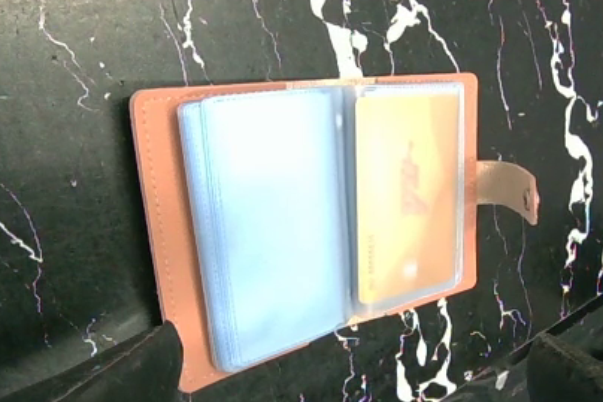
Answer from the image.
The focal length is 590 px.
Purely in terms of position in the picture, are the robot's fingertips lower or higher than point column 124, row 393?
Higher

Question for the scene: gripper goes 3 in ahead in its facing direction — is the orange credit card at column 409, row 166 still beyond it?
Yes

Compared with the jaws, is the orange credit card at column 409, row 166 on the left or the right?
Right

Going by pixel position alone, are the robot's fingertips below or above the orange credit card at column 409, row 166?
Below

